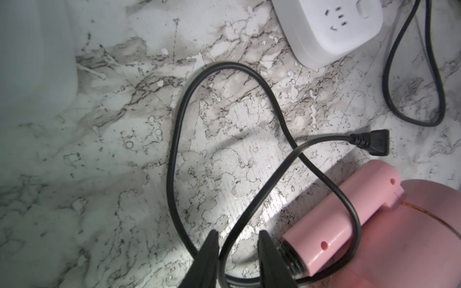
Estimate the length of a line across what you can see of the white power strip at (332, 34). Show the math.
Actual span: about 8.6 cm
Endpoints: (285, 34), (376, 34)
Span in pixels = 376 - 285 = 91 px
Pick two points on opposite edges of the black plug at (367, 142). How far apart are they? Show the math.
Actual span: about 4.1 cm
Endpoints: (349, 142), (389, 142)
Span in pixels = 389 - 349 = 40 px
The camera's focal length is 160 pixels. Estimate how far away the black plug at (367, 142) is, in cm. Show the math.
Distance = focal length * actual span / span in pixels = 160 * 4.1 / 40 = 16.4 cm
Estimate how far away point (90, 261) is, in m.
0.103
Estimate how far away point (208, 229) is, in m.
0.127
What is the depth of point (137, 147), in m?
0.113
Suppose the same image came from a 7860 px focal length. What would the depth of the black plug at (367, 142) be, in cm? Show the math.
Distance = focal length * actual span / span in pixels = 7860 * 4.1 / 40 = 805.6 cm
